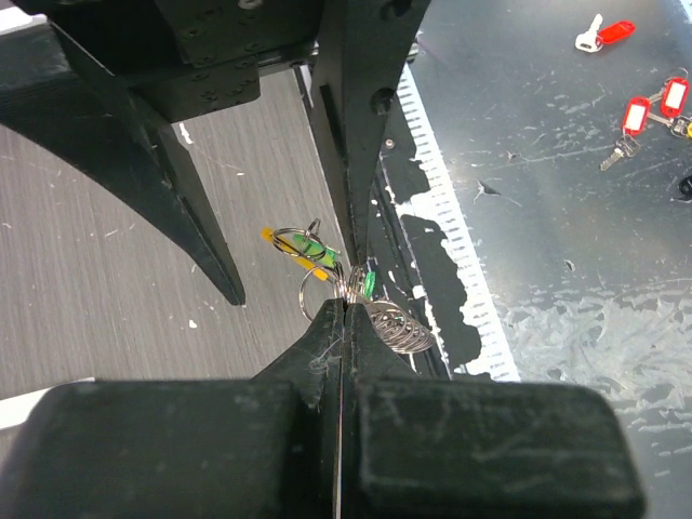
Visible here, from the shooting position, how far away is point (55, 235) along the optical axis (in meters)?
0.509

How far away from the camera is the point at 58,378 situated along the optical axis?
477mm

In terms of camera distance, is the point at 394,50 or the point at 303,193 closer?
the point at 394,50

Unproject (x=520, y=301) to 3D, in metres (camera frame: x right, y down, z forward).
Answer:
(0.189, 0.043, 0.458)

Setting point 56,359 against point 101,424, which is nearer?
point 101,424

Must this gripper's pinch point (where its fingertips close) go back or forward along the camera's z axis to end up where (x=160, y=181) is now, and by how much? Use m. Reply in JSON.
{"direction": "back", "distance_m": 0.026}

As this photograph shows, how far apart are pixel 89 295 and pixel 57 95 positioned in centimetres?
47.8

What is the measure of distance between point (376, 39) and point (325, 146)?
0.188 ft

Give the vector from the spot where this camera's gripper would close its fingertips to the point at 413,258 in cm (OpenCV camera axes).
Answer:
(7.8, -2.0, 32.5)

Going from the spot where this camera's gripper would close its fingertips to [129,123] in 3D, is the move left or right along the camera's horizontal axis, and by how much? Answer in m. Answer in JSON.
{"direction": "left", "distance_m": 0.053}

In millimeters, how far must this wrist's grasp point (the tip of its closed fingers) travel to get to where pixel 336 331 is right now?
37

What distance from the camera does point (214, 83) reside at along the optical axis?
14.3cm

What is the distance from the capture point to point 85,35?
0.104 m

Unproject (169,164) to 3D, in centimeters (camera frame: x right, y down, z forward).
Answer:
(-5.3, -2.9, 12.6)

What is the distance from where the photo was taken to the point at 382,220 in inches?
19.11

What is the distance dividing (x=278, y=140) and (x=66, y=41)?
43.9 cm

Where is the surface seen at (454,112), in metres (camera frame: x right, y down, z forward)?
(0.129, -0.176, 0.501)

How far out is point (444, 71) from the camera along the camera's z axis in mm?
512

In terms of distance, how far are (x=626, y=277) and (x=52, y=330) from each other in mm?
650

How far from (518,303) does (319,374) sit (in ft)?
1.383

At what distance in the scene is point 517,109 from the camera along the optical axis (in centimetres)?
49.6

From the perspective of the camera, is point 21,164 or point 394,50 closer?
point 394,50

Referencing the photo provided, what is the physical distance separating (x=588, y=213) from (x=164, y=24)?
1.575 ft

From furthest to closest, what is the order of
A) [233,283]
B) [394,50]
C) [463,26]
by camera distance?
[463,26] → [233,283] → [394,50]

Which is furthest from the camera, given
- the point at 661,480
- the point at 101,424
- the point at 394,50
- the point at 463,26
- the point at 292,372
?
the point at 463,26

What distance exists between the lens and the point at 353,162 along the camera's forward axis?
0.141 meters

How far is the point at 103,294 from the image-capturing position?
49.2 centimetres
